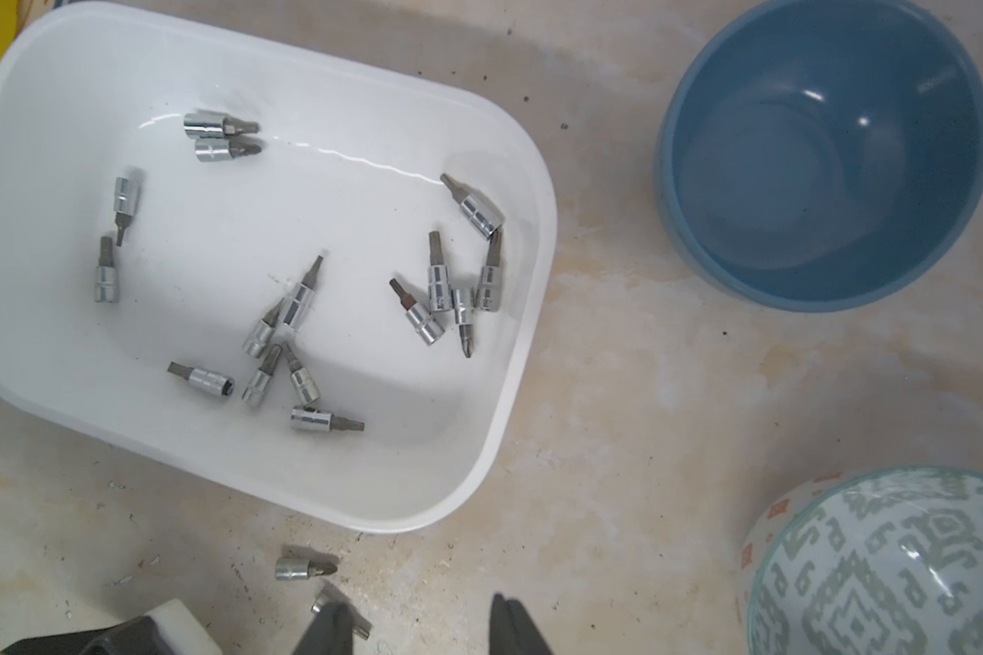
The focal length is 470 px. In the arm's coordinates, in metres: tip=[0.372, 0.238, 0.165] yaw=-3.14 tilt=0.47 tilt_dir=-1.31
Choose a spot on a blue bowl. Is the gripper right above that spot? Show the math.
Blue bowl: pixel (935, 114)
Where the gripper would land: (456, 466)
Error right in the image ≈ 0.186 m
Error up in the image ≈ 0.133 m
Image right, in the arm's axes = (cos(yaw), sin(yaw)) = (cos(-3.14), sin(-3.14)) = (-1.000, -0.002)
Image up, in the arm's axes = (-sin(yaw), cos(yaw)) = (0.002, -1.000)
Move = error right × image right + error up × image up = 0.186 × (-1.000, -0.002) + 0.133 × (0.002, -1.000) = (-0.186, -0.133) m
Goal = tip + move = (0.372, 0.238) + (-0.186, -0.133) = (0.186, 0.105) m
Distance to move = √((-0.186)² + (-0.133)²) = 0.229 m
Lined up (within 0.02 m)? 0.229 ≥ 0.02, so no
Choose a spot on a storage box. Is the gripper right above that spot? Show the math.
Storage box: pixel (209, 237)
Where the gripper would land: (456, 466)
Error right in the image ≈ -0.140 m
Error up in the image ≈ 0.098 m
Image right, in the arm's axes = (cos(yaw), sin(yaw)) = (cos(-3.14), sin(-3.14)) = (-1.000, -0.002)
Image up, in the arm's axes = (-sin(yaw), cos(yaw)) = (0.002, -1.000)
Move = error right × image right + error up × image up = -0.140 × (-1.000, -0.002) + 0.098 × (0.002, -1.000) = (0.140, -0.098) m
Goal = tip + move = (0.372, 0.238) + (0.140, -0.098) = (0.512, 0.140) m
Distance to move = √(0.140² + (-0.098)²) = 0.171 m
Lined up (within 0.02 m)? 0.171 ≥ 0.02, so no
